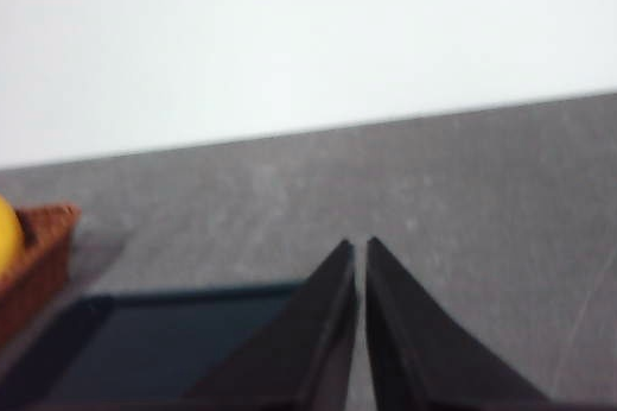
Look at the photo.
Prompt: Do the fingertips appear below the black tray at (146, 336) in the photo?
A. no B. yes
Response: A. no

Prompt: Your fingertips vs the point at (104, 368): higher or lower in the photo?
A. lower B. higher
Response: B. higher

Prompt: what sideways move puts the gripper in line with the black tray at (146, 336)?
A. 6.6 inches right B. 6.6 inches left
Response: B. 6.6 inches left

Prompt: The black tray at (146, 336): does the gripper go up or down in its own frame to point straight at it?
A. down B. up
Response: A. down

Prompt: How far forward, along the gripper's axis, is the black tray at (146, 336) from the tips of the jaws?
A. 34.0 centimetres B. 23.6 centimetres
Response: B. 23.6 centimetres

